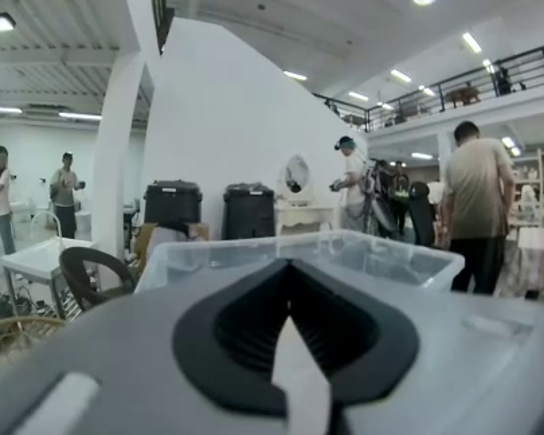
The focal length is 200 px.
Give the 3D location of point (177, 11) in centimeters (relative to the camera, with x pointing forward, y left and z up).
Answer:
(294.7, 240.8, 466.4)

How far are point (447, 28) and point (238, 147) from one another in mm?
6947

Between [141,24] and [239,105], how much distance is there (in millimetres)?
1711

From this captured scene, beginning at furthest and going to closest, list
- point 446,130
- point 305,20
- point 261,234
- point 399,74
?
point 399,74, point 305,20, point 446,130, point 261,234

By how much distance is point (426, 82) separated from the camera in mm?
5696

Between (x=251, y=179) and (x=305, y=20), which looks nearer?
(x=251, y=179)

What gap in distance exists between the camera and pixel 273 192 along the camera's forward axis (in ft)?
7.472

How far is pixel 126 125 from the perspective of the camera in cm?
152.2

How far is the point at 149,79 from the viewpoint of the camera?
1925mm

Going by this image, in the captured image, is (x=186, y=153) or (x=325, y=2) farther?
(x=325, y=2)

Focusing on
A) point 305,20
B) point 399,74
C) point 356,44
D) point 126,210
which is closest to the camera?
point 126,210

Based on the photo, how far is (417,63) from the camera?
4.794 metres

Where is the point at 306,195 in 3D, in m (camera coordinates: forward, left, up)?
(3.245, -0.565, 0.348)

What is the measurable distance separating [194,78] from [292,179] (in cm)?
214.0

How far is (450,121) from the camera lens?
10.710 feet

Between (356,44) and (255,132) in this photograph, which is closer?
(255,132)

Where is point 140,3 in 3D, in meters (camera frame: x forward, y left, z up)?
(0.890, 1.163, 1.647)

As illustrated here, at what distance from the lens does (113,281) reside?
163.0 centimetres

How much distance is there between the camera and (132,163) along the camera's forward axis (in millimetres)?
4153

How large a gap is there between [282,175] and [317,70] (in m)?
6.211

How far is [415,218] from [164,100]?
3208 millimetres

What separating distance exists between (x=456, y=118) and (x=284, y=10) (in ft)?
17.380

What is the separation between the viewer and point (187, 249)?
52.0cm
